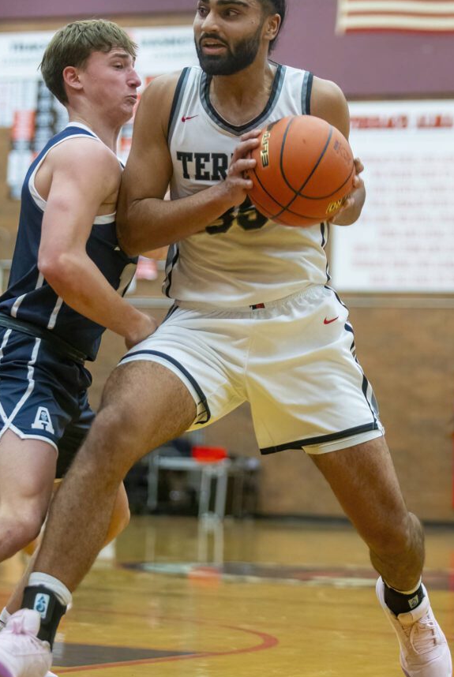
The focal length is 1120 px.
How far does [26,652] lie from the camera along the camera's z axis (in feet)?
8.87

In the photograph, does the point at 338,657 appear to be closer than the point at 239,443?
Yes

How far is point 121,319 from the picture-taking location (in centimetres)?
319

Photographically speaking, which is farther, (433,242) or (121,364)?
(433,242)

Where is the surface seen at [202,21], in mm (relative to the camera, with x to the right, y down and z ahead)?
(-72, -933, 3275)

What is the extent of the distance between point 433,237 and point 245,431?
3.70 meters

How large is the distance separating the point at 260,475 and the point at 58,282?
12538 mm

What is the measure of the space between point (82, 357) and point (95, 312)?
1.24 feet

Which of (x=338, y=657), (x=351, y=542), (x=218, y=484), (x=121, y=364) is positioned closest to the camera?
(x=121, y=364)

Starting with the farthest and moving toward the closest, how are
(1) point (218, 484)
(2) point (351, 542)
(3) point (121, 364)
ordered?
(1) point (218, 484) → (2) point (351, 542) → (3) point (121, 364)

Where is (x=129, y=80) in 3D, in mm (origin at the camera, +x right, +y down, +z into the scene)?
(-309, -821, 3542)

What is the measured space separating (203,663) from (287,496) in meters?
11.6

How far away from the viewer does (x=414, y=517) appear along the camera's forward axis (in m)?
3.52

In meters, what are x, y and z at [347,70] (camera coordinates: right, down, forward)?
(1.66, -3.68, 15.30)

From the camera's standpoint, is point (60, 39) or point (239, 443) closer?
point (60, 39)

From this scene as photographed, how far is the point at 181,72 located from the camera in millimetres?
3460

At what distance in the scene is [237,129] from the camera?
3.37 m

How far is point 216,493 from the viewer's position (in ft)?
49.1

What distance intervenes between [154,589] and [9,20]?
40.1ft

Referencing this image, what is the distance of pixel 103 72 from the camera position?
11.6 feet

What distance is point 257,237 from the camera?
3.37 meters

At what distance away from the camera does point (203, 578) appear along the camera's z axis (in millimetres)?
7093

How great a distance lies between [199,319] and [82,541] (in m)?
0.81
